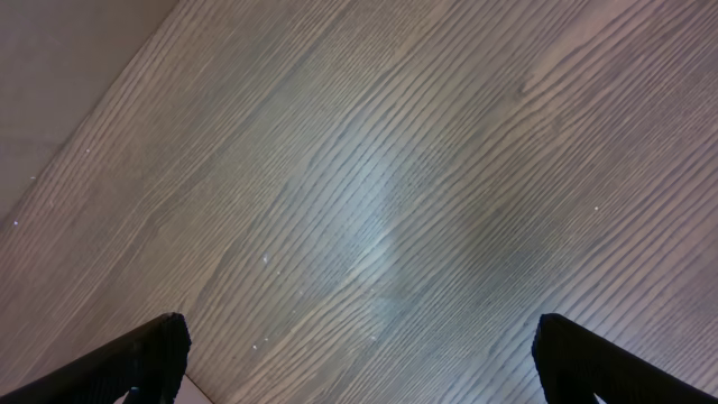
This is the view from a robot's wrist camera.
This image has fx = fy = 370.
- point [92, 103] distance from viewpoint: 45.1 cm
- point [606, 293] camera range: 36.7 cm
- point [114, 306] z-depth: 45.4 cm
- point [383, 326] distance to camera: 40.2 cm
